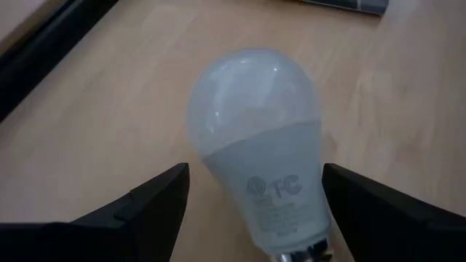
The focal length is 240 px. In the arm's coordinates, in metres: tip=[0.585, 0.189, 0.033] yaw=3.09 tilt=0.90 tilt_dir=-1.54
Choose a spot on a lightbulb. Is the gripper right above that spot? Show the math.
Lightbulb: at (255, 138)
Where the gripper would land: (256, 173)
Offset right in the image ≈ 0.001 m
Offset up in the image ≈ 0.009 m
Image right, in the arm's axes = (cos(yaw), sin(yaw)) = (cos(3.09), sin(3.09)) = (-0.999, 0.052)
Image up, in the arm's axes = (-sin(yaw), cos(yaw)) = (-0.052, -0.999)
Move = offset right × image right + offset up × image up = 0.001 × (-0.999, 0.052) + 0.009 × (-0.052, -0.999) = (-0.001, -0.009) m
Target = tip + move = (0.585, 0.189) + (-0.001, -0.009) = (0.584, 0.180) m
Distance to move = √((-0.001)² + (-0.009)²) = 0.009 m
Lined up (within 0.02 m)? 0.009 < 0.02, so yes
